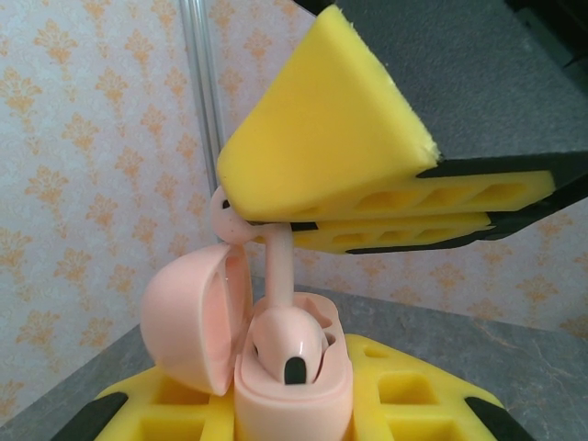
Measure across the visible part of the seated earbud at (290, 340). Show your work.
Physical size ≈ 1.2 cm
Endpoints: (290, 307), (290, 383)
Size in the image = 383 - 307 = 76 px
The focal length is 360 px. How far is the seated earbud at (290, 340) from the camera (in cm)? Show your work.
Distance = focal length * physical size / size in the image = 360 * 1.2 / 76 = 5.7 cm
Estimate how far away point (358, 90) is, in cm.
5.8
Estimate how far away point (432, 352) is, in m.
0.536
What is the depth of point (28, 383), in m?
0.497
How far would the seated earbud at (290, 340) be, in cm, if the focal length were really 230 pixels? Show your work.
Distance = focal length * physical size / size in the image = 230 * 1.2 / 76 = 3.6 cm
